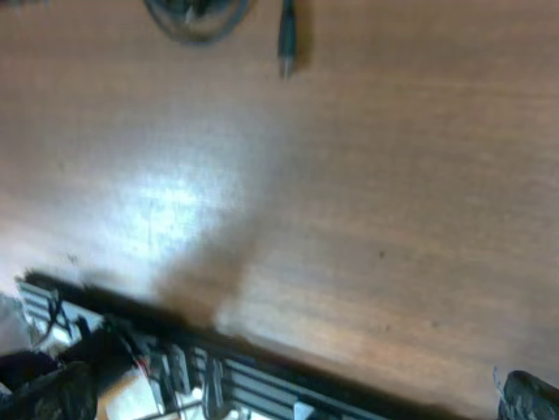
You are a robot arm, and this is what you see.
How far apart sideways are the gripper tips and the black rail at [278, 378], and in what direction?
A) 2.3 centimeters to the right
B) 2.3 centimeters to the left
B
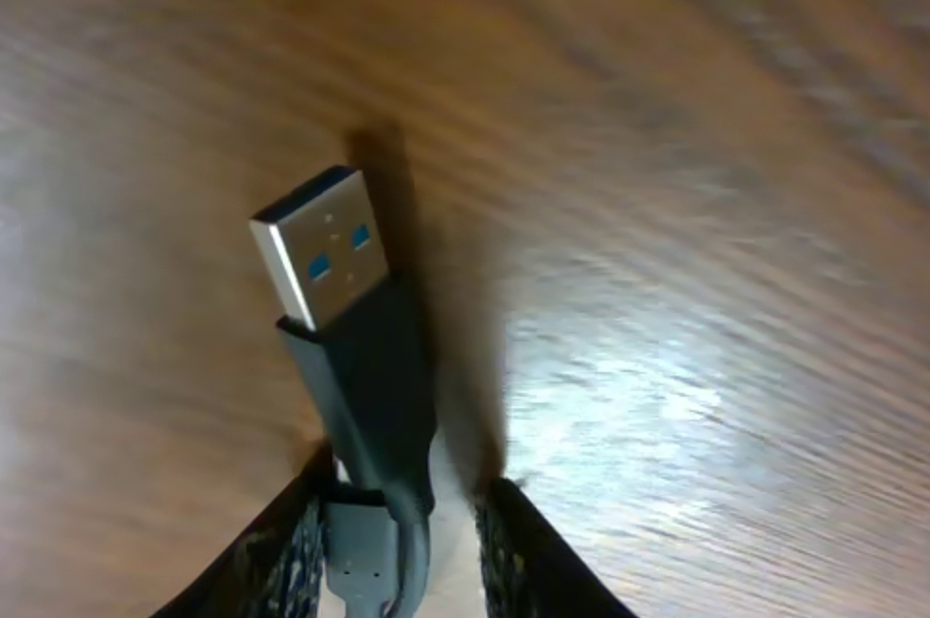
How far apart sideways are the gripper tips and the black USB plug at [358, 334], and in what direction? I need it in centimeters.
0.6 centimeters to the left
